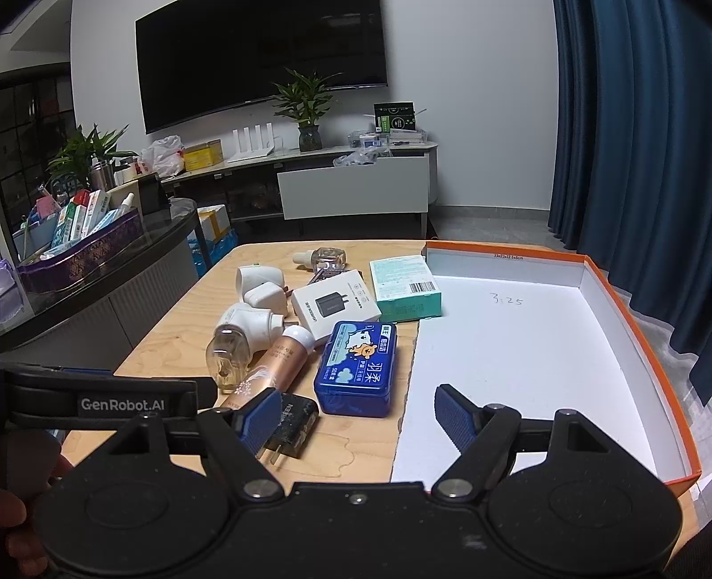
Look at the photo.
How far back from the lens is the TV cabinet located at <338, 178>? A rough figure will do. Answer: 1224 mm
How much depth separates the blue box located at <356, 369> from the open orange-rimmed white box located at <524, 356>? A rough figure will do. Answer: 46 mm
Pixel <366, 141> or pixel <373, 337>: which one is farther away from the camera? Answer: Pixel <366, 141>
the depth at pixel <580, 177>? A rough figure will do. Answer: 1167 mm
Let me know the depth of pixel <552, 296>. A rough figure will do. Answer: 368 mm
